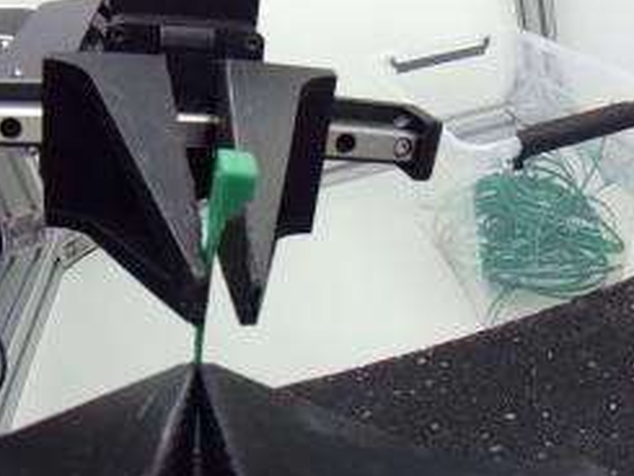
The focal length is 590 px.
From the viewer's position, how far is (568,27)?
0.692m

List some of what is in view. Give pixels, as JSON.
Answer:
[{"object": "transparent bin", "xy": [500, 53]}]

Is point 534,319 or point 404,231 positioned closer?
point 534,319

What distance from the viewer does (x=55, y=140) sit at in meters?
0.141

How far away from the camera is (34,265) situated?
66.1 cm

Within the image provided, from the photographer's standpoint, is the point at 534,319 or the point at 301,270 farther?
the point at 301,270

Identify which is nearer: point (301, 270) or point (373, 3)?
point (301, 270)

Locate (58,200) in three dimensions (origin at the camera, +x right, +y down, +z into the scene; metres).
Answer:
(-0.070, -0.010, 0.148)

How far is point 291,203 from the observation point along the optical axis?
0.167m

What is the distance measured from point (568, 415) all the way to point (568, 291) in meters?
0.132

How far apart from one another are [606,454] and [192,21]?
347 mm

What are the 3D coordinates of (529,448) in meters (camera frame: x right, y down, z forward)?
(0.143, 0.136, 0.352)

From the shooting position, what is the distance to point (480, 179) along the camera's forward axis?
398 millimetres

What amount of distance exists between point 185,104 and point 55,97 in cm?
4.1

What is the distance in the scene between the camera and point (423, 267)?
570mm

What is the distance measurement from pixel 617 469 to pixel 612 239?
0.664 feet

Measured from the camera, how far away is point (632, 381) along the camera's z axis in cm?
37.3

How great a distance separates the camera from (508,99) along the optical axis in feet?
2.523
